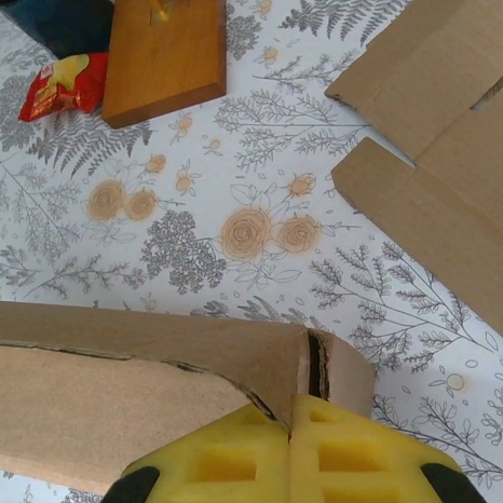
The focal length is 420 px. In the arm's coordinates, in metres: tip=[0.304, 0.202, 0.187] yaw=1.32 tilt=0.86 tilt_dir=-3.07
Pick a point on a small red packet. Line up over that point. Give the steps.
Small red packet: pixel (65, 84)
Where the gripper would land: (388, 418)
Gap right in the picture ≈ -0.264 m
Gap up in the picture ≈ 0.298 m
Picture right, in the arm's axes = (cos(yaw), sin(yaw)) = (cos(1.32), sin(1.32)) = (0.248, 0.969)
Picture up, in the arm's axes = (-sin(yaw), cos(yaw)) = (-0.969, 0.248)
Move = gap right · picture right + gap up · picture up = -0.264 · (0.248, 0.969) + 0.298 · (-0.969, 0.248) = (-0.354, -0.182) m
Goal = tip + move = (0.304, 0.202) + (-0.354, -0.182) = (-0.050, 0.020) m
Distance to move = √((-0.354)² + (-0.182)²) = 0.398 m
Already lined up (within 0.02 m)? 0.398 ≥ 0.02, so no
